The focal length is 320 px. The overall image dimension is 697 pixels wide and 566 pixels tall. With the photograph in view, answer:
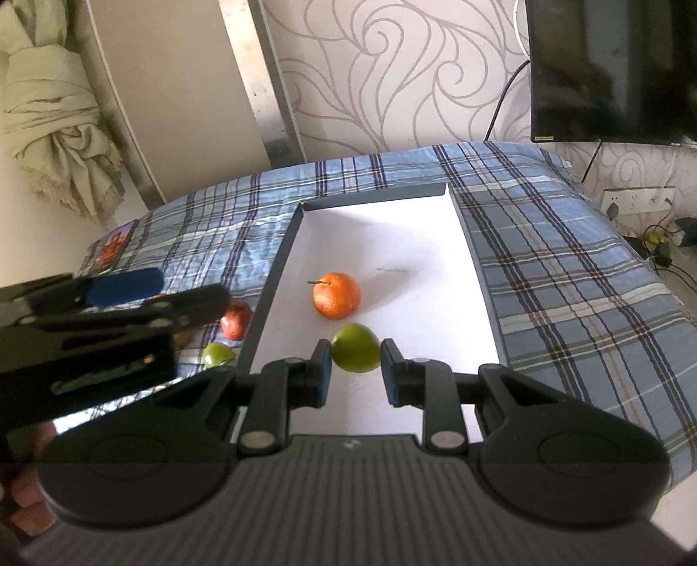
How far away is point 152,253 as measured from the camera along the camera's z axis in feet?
1.460

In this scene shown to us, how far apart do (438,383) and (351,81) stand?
58.7cm

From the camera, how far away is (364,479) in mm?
46

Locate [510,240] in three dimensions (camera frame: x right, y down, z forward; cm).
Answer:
(16.1, -2.7, 30.6)

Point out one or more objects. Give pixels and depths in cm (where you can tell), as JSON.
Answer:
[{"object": "red fruit", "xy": [235, 322], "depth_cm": 26.2}, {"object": "curtain", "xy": [61, 130]}, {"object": "green fruit", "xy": [355, 347], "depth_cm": 14.4}, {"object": "phone", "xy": [113, 246], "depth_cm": 49.2}]

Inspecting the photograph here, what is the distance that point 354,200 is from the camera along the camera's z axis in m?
0.358

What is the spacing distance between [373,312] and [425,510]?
0.232m

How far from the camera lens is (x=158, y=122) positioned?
1.700 ft

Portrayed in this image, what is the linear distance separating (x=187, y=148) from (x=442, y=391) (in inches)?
26.09

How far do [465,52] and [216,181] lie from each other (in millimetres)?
556

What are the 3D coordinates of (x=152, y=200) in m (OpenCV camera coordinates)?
(-0.460, -0.154, 0.627)

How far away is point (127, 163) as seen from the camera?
559 millimetres

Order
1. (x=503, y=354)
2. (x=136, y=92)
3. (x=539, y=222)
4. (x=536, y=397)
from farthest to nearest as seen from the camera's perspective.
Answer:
(x=136, y=92) > (x=539, y=222) > (x=503, y=354) > (x=536, y=397)

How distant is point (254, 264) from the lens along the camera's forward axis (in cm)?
36.2

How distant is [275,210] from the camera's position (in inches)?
17.60

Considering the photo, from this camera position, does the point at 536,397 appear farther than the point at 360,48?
No

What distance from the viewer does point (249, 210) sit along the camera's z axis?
0.463 metres
